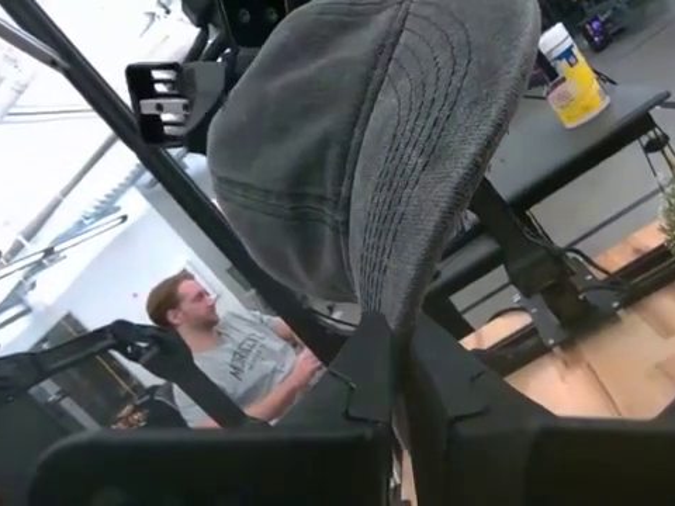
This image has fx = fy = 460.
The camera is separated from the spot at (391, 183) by 0.109 meters.
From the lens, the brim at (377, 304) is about 0.110 meters away.
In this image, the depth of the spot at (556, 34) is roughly 0.967 meters.
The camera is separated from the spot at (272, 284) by 0.748 meters.
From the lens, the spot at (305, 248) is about 0.142 meters away.
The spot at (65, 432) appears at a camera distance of 2.089 meters.
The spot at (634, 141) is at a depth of 0.907 meters.
